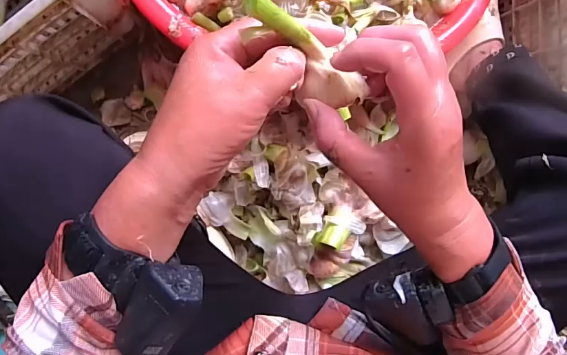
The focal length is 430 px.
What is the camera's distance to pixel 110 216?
0.228 meters

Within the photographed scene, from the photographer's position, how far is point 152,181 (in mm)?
225

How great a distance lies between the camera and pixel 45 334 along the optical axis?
237mm

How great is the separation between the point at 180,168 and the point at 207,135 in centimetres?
2.3

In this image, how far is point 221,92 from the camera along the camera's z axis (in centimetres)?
22.1

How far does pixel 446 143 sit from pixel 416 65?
0.156ft

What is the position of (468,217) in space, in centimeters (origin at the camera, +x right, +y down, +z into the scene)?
(12.2, 3.0, 26.2)

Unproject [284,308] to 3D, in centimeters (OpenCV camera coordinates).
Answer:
(0.1, 13.0, 40.9)

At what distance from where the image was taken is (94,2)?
17.83 inches

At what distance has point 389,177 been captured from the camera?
248 millimetres

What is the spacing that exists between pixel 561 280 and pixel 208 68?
13.64 inches

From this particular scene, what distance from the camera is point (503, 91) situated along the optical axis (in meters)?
0.507

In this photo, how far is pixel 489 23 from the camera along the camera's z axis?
0.589m

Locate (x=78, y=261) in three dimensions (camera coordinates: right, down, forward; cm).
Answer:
(-12.1, 5.3, 23.0)

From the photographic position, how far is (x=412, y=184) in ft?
0.794
